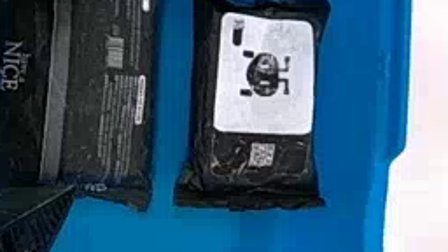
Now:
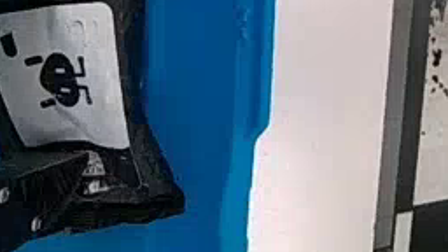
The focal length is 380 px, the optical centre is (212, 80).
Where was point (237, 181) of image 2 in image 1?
[377, 195]
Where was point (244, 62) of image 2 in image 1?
[384, 97]
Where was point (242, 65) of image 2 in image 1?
[382, 100]
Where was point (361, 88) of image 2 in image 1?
[447, 121]
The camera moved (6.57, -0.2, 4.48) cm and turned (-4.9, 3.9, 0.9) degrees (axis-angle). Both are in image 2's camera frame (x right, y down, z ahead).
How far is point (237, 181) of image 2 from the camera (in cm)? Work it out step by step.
Match in image 1: (377, 195)
Lens distortion: small
With the camera's turn undone = (377, 195) rotated by (4.9, -3.9, -0.9) degrees = (345, 156)
Disparity in x = 345 - 237 = 108 px
Pixels from centre = 345 - 212 = 133 px
Depth = (focal length * move right - pixels from centre * move ahead) / disparity = (380 * 6.57 - 133 * 4.48) / 108 = (2496.6 - 595.84) / 108 = 1900.76 / 108 = 17.6 cm
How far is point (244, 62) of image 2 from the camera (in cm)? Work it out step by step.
Match in image 1: (384, 97)
Lens distortion: small
With the camera's turn undone = (384, 97) rotated by (4.9, -3.9, -0.9) degrees = (354, 62)
Disparity in x = 354 - 244 = 110 px
Pixels from centre = 354 - 212 = 142 px
Depth = (focal length * move right - pixels from centre * move ahead) / disparity = (380 * 6.57 - 142 * 4.48) / 110 = (2496.6 - 636.16) / 110 = 1860.44 / 110 = 16.9 cm
